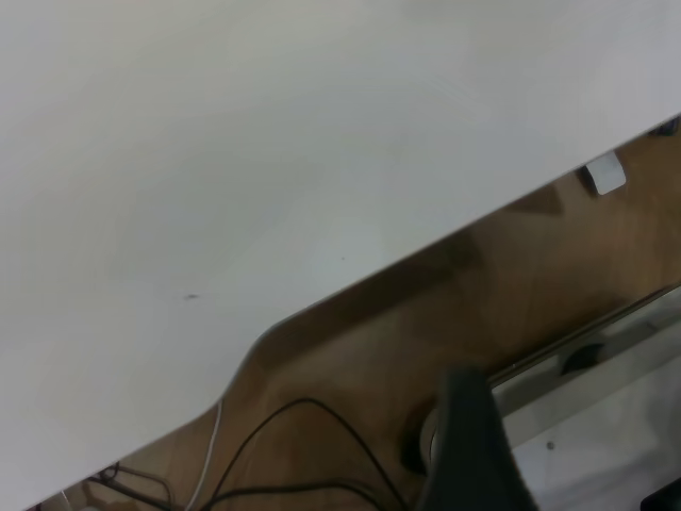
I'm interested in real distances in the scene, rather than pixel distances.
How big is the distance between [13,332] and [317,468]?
98.5 centimetres

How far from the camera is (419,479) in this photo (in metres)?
1.268

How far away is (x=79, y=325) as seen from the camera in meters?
0.365

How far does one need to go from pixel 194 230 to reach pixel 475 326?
101.8 centimetres

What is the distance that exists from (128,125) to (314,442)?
99.0 cm

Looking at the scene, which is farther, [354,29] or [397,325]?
[397,325]

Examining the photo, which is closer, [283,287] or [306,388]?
[283,287]

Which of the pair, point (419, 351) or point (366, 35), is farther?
point (419, 351)

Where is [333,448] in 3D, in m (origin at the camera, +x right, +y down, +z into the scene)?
(-0.029, 0.364, 1.277)

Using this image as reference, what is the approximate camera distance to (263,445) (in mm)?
1278

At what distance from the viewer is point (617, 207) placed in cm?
137.1

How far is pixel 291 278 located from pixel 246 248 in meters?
0.031

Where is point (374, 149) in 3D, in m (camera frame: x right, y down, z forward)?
(0.015, -0.068, 0.388)

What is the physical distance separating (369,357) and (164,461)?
446mm

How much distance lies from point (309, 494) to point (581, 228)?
30.29 inches

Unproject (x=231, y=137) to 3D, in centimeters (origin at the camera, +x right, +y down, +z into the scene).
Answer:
(-7.0, -7.5, 38.9)

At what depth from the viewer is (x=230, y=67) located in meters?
0.394

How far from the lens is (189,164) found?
15.23 inches

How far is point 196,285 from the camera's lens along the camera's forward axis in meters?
0.372

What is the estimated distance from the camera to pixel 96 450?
0.355m

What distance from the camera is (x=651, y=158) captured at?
1.386m
